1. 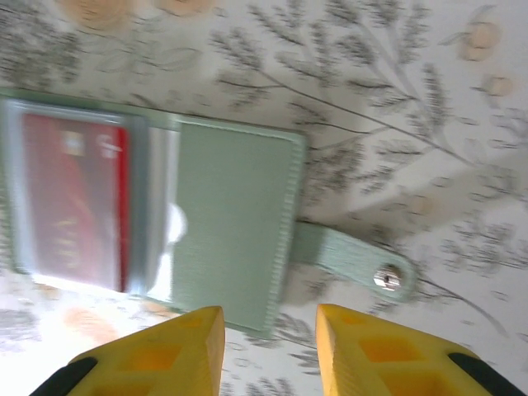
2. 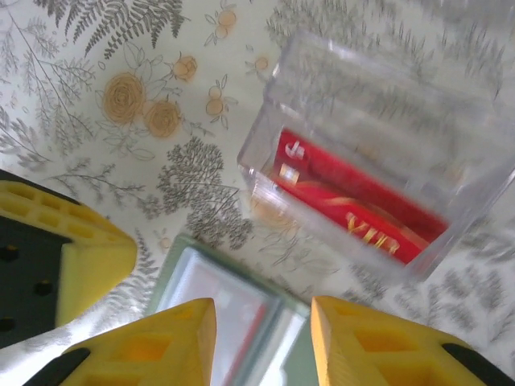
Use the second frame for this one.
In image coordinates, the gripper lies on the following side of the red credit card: left.
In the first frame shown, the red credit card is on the left.
